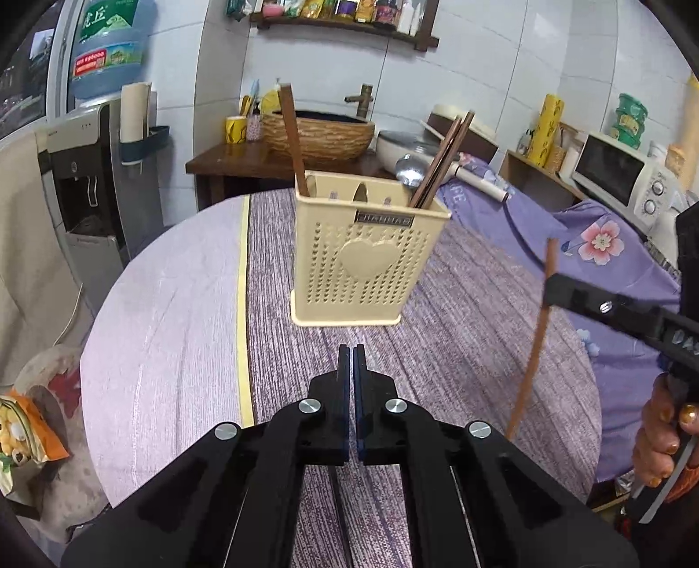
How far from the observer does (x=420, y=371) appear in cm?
28.3

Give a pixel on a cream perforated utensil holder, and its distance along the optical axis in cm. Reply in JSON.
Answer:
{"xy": [366, 257], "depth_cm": 25.1}

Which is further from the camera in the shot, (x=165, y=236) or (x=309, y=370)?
(x=165, y=236)

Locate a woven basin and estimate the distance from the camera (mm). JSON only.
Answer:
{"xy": [318, 135], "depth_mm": 688}

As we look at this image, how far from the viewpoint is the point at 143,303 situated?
0.270m

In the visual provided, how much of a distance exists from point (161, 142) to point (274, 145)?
0.370m

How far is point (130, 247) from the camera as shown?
676mm

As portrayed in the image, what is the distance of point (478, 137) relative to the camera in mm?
837

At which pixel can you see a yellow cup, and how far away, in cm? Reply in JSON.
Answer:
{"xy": [238, 129], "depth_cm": 87.2}

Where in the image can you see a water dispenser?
(86, 183)

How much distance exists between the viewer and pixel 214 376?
0.232 metres

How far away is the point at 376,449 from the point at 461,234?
59.0 cm

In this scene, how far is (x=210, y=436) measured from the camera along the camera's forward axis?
6.3 cm

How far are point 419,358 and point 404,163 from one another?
8.81 inches

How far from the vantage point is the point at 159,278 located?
1.010 ft

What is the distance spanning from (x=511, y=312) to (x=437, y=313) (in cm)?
15.1

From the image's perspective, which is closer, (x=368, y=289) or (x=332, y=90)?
(x=368, y=289)

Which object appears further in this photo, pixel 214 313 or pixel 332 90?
pixel 332 90

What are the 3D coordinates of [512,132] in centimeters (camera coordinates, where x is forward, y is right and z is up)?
(100.7, 80.9, 75.1)

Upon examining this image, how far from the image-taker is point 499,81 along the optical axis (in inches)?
33.18

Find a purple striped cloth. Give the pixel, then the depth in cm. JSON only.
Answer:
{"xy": [460, 315], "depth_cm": 36.8}

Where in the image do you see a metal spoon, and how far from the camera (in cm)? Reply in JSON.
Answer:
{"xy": [410, 169], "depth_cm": 27.7}

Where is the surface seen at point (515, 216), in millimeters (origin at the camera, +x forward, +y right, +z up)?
(713, 518, 211)
